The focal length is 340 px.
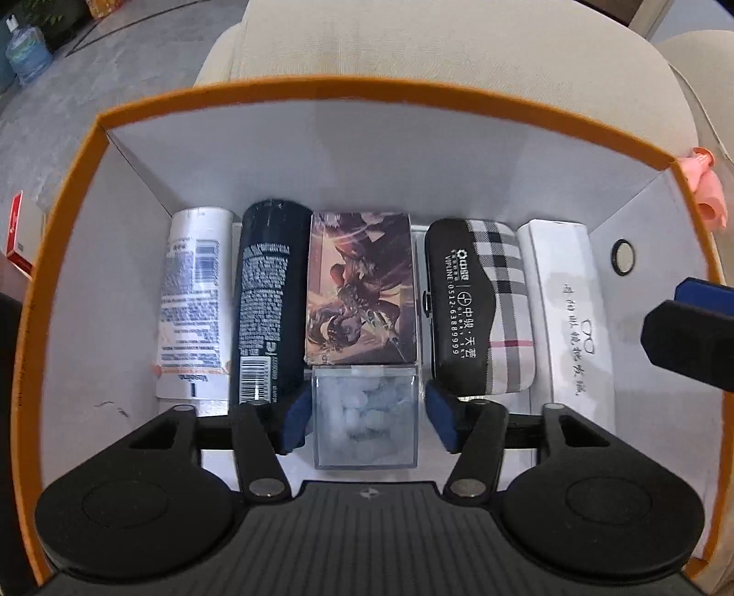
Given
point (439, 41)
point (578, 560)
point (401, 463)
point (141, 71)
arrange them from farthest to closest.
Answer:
point (141, 71) → point (439, 41) → point (401, 463) → point (578, 560)

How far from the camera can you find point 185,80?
0.759m

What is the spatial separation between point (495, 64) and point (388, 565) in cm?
32.1

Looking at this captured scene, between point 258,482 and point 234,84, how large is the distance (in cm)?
13.3

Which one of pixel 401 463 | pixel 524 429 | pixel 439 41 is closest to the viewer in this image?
pixel 524 429

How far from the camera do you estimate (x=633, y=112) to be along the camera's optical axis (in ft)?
0.787

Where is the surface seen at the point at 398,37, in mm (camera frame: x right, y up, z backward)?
(16, 221, -206)

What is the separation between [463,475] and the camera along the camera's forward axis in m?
0.066

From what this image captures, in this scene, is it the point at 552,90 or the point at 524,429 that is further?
the point at 552,90

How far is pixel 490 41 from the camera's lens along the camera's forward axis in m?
0.211

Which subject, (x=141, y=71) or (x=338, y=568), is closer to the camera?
(x=338, y=568)

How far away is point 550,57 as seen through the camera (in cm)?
21.8

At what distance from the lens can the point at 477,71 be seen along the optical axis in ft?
0.726

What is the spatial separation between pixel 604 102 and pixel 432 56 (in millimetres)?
184

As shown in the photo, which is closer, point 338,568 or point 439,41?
point 338,568

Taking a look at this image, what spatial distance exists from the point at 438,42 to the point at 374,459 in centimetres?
29.6

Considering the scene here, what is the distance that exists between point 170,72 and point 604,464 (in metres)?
1.337

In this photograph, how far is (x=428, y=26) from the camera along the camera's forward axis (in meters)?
0.204

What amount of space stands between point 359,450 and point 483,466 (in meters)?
0.076

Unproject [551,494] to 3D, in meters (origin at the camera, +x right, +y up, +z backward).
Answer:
(0.033, -0.035, -0.053)

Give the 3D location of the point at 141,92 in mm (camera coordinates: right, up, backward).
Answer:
(-782, 727, -738)

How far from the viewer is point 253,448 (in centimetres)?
7.3

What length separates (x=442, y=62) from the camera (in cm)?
21.7
